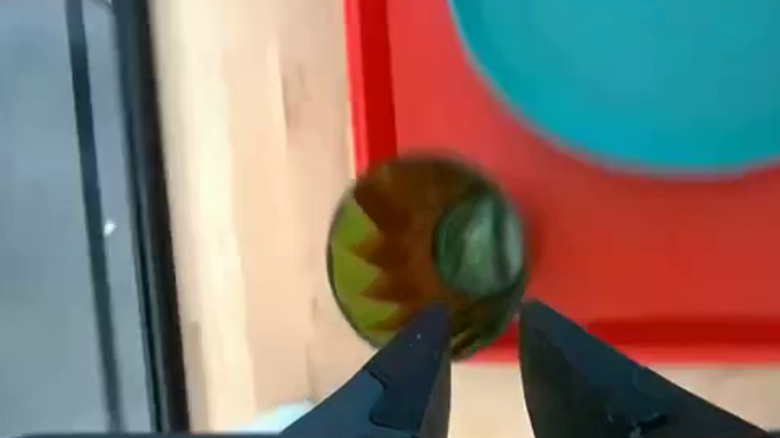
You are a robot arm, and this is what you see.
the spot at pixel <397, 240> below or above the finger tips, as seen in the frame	above
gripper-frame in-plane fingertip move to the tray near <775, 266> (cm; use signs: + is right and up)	[17, -5]
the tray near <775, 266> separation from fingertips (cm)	23
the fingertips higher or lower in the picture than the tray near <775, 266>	lower
